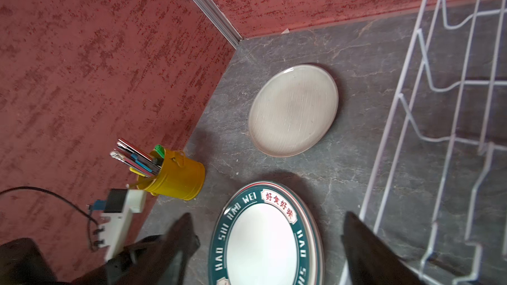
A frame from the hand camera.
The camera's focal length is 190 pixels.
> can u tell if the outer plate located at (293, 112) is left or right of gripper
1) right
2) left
1
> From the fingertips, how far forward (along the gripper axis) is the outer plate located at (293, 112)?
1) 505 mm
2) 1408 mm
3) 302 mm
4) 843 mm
3
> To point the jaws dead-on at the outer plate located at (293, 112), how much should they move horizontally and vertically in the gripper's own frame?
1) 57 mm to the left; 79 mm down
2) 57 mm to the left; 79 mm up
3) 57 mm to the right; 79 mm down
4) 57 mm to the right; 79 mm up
3
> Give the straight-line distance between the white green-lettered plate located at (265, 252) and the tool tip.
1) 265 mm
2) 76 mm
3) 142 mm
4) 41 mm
1
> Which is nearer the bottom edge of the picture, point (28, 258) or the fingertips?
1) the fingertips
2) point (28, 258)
2
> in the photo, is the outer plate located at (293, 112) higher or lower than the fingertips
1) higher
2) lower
1
